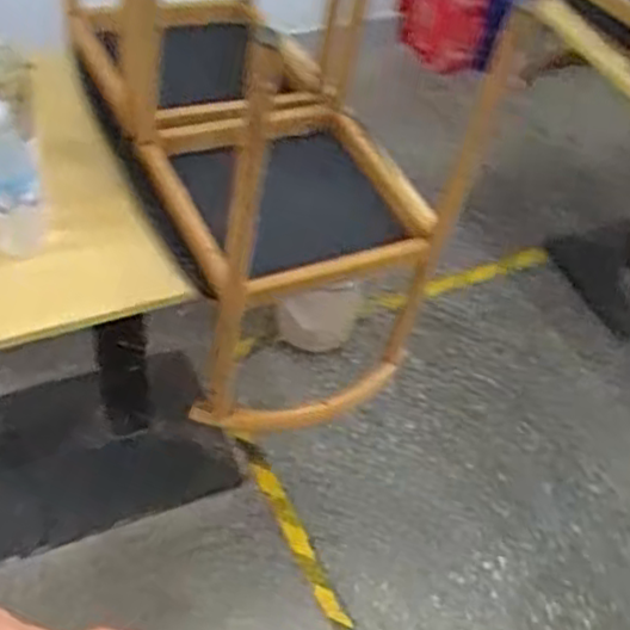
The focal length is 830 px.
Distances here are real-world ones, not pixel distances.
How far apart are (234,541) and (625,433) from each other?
0.931 m

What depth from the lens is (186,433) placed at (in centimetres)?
166.9

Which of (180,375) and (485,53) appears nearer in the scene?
(180,375)

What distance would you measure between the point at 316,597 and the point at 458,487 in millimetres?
400

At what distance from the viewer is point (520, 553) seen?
1.644m

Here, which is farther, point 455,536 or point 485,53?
point 485,53

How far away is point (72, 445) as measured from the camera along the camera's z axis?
1.626 metres

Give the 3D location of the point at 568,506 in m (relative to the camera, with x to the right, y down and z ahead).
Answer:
(0.541, 0.409, 1.720)

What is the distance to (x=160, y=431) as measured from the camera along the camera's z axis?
166.0cm

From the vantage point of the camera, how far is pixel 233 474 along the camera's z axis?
165.6 centimetres

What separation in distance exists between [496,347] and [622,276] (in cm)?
47.3

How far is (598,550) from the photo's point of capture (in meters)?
1.663

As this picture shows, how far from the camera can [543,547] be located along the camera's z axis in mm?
1659

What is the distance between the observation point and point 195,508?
1.616 meters

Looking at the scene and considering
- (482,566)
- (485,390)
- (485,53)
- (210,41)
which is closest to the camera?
(210,41)

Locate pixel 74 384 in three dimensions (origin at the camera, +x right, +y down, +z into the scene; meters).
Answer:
(-0.476, 0.140, 1.659)

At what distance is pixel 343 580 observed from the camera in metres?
1.564

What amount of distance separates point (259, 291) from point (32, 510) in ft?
2.669

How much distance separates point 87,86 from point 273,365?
0.775 m

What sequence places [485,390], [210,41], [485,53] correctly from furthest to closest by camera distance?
1. [485,53]
2. [485,390]
3. [210,41]

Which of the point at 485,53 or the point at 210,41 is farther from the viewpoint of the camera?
the point at 485,53

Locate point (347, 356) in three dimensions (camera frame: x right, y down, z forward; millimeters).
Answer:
(77, 97, 1927)

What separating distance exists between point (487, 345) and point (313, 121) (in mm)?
960
